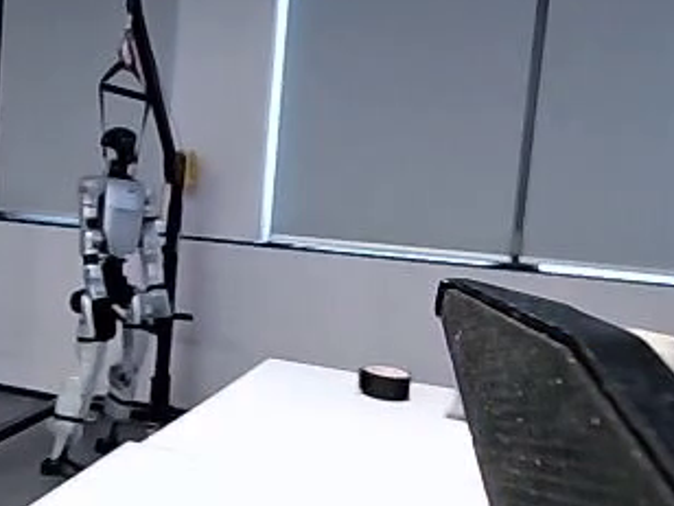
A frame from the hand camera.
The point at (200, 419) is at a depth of 103.4 centimeters.
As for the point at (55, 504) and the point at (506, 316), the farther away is the point at (55, 504).
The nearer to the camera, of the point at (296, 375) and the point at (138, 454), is the point at (138, 454).
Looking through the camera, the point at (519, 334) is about 8.3 centimeters away.
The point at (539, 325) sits 7.9 centimeters from the camera.
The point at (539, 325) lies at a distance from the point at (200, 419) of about 101.7 centimeters.
